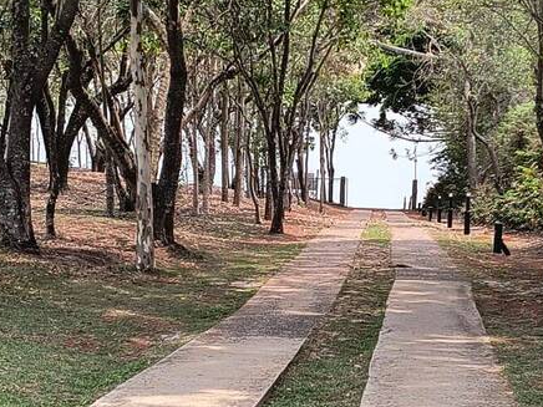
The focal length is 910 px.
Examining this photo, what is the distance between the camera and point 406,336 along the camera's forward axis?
8.79 m

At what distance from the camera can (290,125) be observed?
24607 millimetres

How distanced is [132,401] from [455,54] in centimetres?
2494

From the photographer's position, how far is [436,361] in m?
7.52

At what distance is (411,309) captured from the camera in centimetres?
1075

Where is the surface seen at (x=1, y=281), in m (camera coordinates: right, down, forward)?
(-3.23, 0.94, 11.05)

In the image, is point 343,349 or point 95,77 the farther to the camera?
point 95,77

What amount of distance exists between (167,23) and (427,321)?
302 inches

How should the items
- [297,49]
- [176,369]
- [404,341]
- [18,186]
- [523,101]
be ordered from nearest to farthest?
[176,369] < [404,341] < [18,186] < [297,49] < [523,101]

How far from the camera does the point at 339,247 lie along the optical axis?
66.3ft

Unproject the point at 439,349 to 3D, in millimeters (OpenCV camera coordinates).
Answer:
(1504, 1308, 8138)

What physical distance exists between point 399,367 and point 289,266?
8.72 m

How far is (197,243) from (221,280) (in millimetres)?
5159

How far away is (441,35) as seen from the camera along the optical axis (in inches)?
1142

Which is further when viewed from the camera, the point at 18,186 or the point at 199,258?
the point at 199,258

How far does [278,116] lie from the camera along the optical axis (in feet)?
73.7

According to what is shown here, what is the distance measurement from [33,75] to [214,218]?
43.4 ft

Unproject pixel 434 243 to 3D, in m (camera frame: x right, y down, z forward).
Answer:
(3.81, 0.93, 21.32)

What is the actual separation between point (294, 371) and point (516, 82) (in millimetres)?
24587

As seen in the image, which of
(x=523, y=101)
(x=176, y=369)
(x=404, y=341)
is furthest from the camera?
(x=523, y=101)

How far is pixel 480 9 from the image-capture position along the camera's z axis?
2276 centimetres

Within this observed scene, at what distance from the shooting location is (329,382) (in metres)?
6.91

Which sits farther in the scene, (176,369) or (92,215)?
(92,215)
